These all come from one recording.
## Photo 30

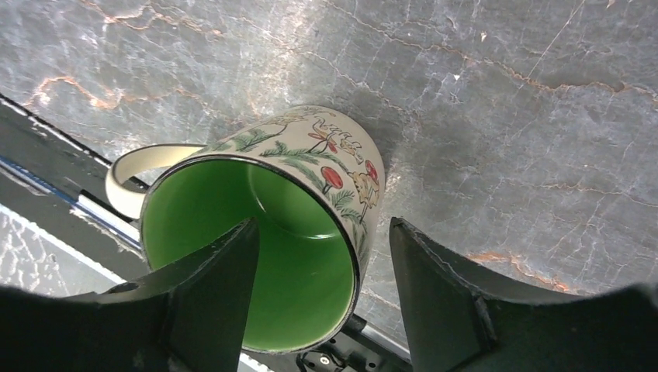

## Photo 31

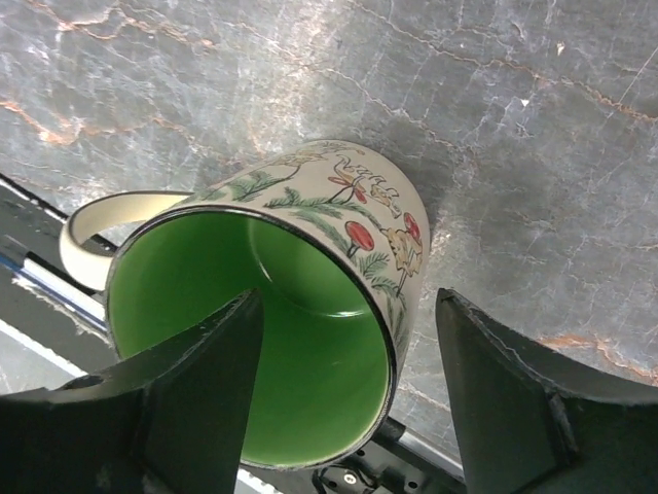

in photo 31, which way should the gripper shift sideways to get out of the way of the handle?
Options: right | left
right

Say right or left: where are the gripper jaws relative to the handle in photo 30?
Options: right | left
right

